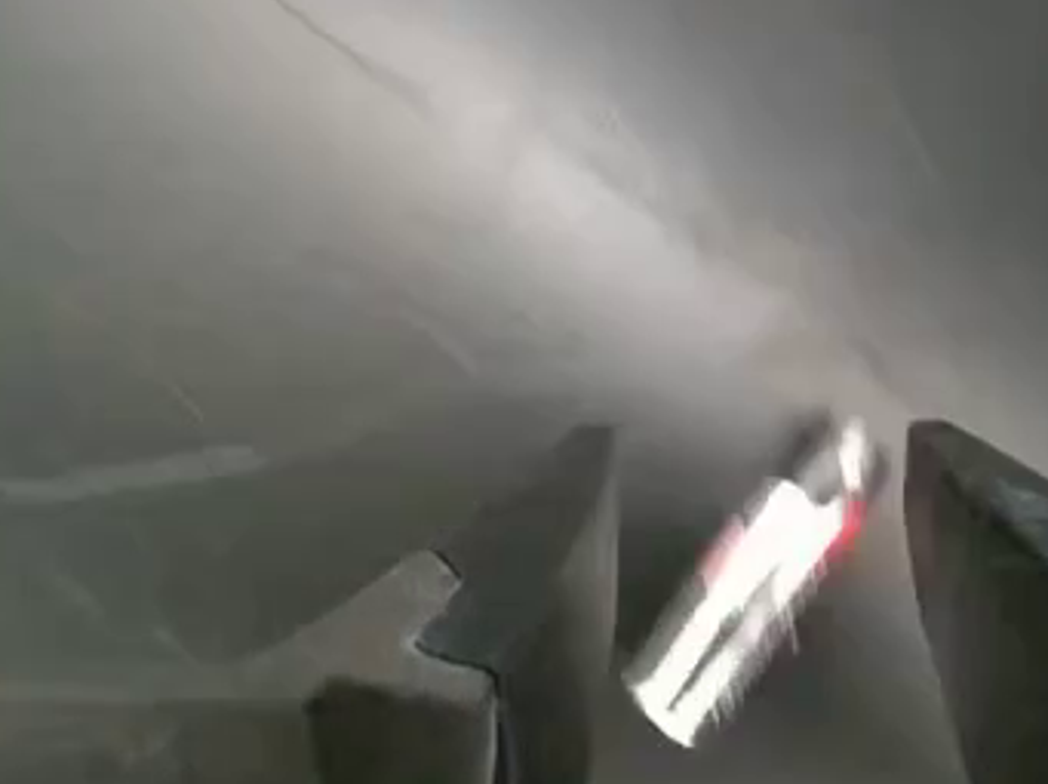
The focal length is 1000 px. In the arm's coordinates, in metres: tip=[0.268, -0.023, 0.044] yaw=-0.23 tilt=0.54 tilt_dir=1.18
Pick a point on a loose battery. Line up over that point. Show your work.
Loose battery: at (745, 576)
Going straight down, the gripper lands at: (703, 480)
Offset right in the picture ~ 0.007 m
Offset up in the picture ~ -0.015 m
Picture right, in the arm's axes = (cos(yaw), sin(yaw)) = (cos(-0.23), sin(-0.23)) = (0.974, -0.228)
Picture up, in the arm's axes = (-sin(yaw), cos(yaw)) = (0.228, 0.974)
Move = offset right * picture right + offset up * picture up = 0.007 * (0.974, -0.228) + (-0.015) * (0.228, 0.974) = (0.003, -0.016) m
Target = tip + move = (0.268, -0.023) + (0.003, -0.016) = (0.271, -0.039) m
Length of the move = sqrt(0.003**2 + (-0.016)**2) = 0.016 m
Already lined up (within 0.02 m)? 0.016 < 0.02, so yes
